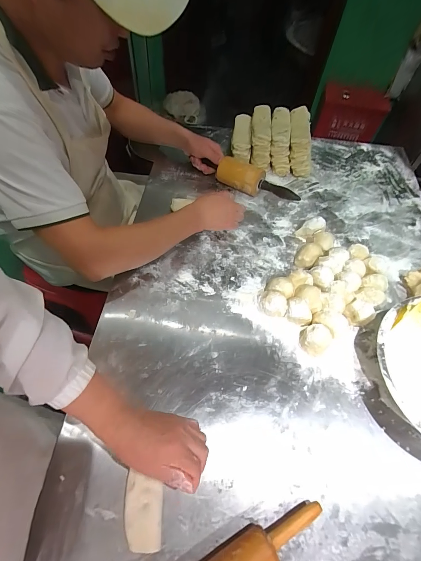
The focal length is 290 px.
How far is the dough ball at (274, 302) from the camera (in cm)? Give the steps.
Edges: (258, 304), (287, 304)
True size ≈ 5.9 cm
Size in the image = 287 - 258 = 29 px
Distance = focal length × true size / size in the image = 290 × 5.9 / 29 = 59.0 cm
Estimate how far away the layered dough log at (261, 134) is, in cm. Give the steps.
Edges: (262, 105), (260, 168)
True size ≈ 19.1 cm
Size in the image = √((262 - 260)² + (168 - 105)²) = 63 px
Distance = focal length × true size / size in the image = 290 × 19.1 / 63 = 87.9 cm
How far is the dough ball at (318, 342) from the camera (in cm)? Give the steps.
Edges: (299, 338), (333, 338)
True size ≈ 6.6 cm
Size in the image = 333 - 299 = 34 px
Distance = focal length × true size / size in the image = 290 × 6.6 / 34 = 56.3 cm
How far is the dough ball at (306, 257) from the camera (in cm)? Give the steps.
Edges: (318, 244), (296, 267)
True size ≈ 7.2 cm
Size in the image = √((318 - 296)² + (267 - 244)²) = 32 px
Distance = focal length × true size / size in the image = 290 × 7.2 / 32 = 65.2 cm
